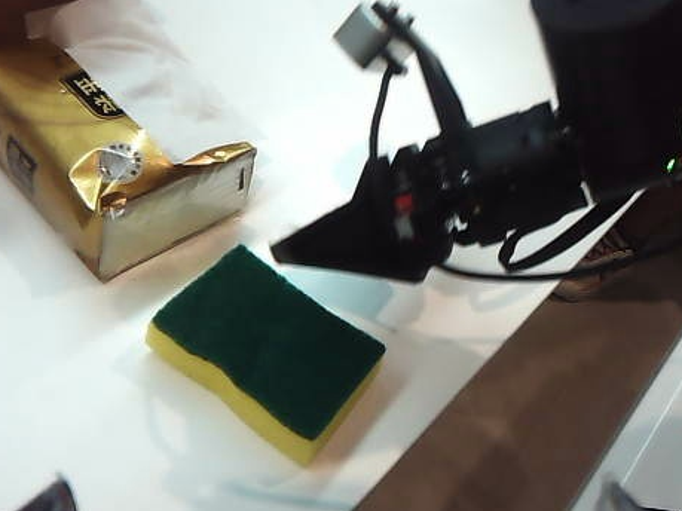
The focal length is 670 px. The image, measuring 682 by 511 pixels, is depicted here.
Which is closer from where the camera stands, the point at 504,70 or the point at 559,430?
the point at 504,70

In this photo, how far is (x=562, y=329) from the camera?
1458 mm

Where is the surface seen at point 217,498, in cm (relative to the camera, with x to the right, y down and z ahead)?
(-5.7, 11.4, 32.6)

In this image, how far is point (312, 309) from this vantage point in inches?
14.56

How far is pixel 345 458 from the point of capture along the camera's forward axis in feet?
1.158

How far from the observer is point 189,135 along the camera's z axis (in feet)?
1.266

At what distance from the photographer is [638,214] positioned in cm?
145.2

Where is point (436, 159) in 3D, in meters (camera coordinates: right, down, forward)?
(0.045, -0.045, 0.314)

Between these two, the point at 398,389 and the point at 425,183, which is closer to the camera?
the point at 425,183

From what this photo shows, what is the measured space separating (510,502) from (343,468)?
3.090 ft

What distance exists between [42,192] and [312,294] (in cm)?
15.6

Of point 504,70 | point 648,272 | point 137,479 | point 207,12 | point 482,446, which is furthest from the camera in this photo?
point 648,272

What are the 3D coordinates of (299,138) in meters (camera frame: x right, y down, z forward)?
(-0.030, -0.085, 0.493)

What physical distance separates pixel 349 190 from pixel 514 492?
91.1cm

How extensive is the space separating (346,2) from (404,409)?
40.7cm

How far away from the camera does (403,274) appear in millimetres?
314

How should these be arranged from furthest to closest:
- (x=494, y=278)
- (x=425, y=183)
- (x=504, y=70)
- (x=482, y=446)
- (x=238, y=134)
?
(x=482, y=446) > (x=504, y=70) > (x=494, y=278) > (x=238, y=134) > (x=425, y=183)

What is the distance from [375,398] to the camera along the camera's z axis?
1.239 feet

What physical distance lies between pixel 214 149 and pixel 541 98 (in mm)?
351

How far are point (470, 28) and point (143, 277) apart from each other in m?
0.425

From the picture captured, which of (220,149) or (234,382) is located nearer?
(234,382)

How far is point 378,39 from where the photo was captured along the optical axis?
0.312 meters

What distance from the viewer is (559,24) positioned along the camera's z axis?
243 millimetres
